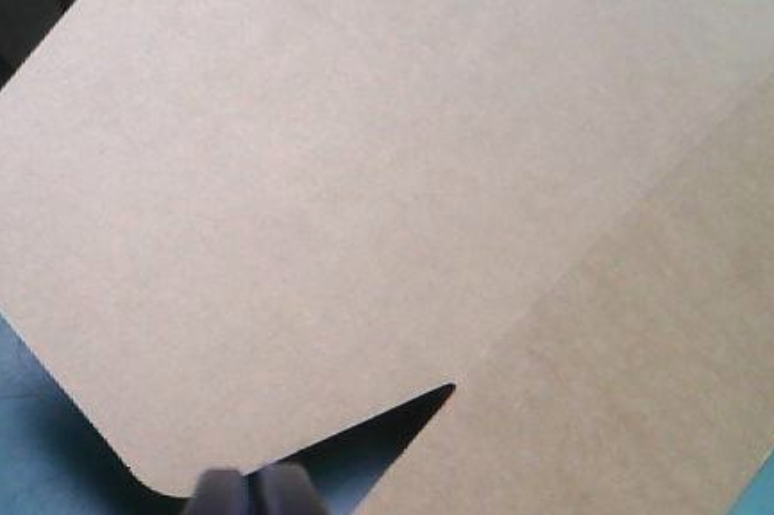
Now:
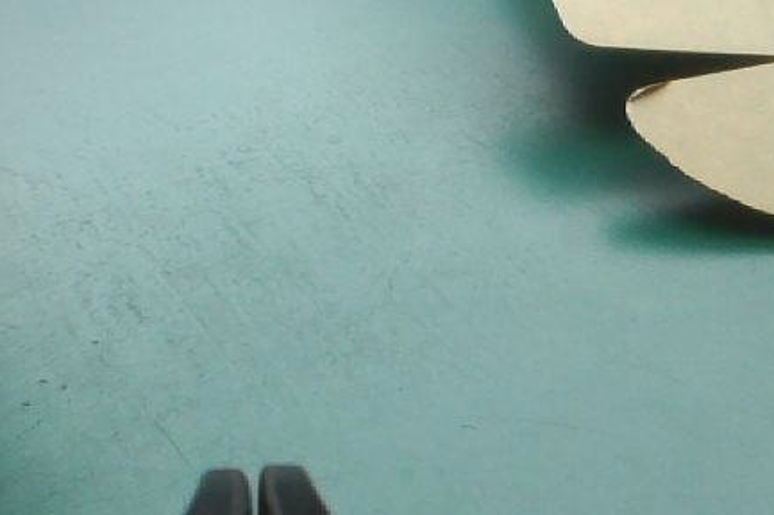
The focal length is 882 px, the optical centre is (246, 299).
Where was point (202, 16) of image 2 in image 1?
out of view
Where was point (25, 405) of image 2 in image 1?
out of view
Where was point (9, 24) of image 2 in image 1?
out of view
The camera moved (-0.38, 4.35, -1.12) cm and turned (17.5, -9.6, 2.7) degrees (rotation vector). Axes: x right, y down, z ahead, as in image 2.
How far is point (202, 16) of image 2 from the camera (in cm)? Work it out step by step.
Match in image 1: out of view, so can't triangulate
Estimated depth ~ 66.1 cm
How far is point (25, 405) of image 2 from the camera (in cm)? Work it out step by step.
Match in image 1: out of view, so can't triangulate
Estimated depth ~ 38.6 cm
